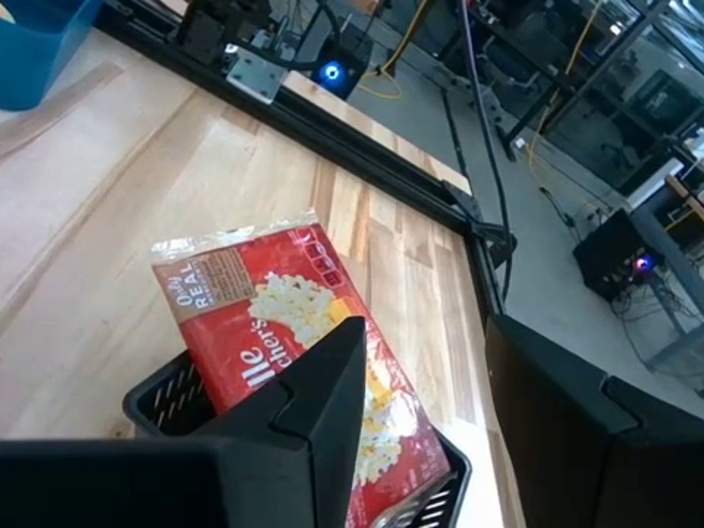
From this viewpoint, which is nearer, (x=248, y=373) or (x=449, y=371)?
(x=248, y=373)

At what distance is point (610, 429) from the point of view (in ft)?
0.190

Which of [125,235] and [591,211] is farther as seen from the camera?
[591,211]

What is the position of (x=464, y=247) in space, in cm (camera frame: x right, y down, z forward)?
(14.0, -2.1, 58.5)

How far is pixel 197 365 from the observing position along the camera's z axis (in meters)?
0.219

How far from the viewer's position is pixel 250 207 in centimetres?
41.3

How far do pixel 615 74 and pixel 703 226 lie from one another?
163.8cm

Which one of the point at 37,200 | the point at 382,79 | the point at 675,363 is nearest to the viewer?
the point at 37,200

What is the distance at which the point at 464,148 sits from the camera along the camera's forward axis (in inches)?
141.84

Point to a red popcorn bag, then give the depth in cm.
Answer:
(277,324), 23.9 cm

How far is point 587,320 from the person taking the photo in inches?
111.91

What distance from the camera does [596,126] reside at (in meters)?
4.177

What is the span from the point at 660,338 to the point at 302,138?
326.0cm

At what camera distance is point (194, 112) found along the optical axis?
18.31 inches

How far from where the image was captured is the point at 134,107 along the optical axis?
421 mm

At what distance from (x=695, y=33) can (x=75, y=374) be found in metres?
4.947

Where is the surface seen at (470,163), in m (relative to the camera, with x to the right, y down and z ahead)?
(0.882, -0.748, 3.494)

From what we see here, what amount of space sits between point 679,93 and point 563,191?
4.103 feet
